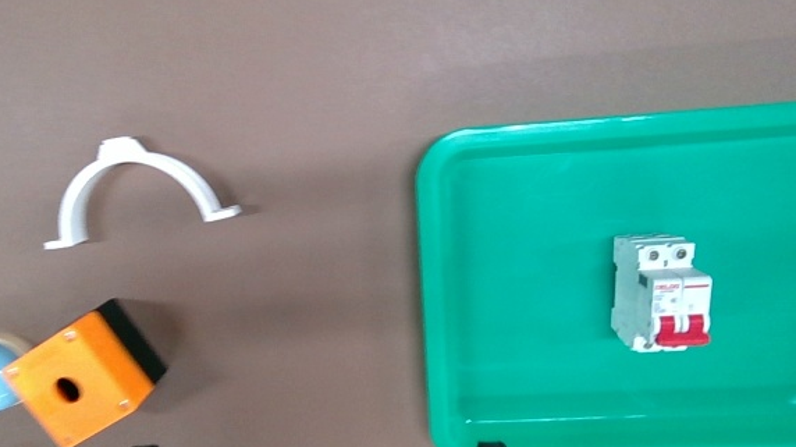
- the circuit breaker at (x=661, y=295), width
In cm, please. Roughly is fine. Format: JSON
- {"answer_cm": 6}
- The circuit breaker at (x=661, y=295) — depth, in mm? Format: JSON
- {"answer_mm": 336}
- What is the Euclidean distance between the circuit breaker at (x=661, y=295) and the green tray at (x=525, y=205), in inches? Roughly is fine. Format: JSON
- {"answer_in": 4}
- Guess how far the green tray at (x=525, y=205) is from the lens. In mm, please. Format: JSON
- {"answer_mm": 393}
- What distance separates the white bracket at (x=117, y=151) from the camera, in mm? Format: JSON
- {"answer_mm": 394}
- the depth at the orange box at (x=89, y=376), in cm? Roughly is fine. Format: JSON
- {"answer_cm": 39}
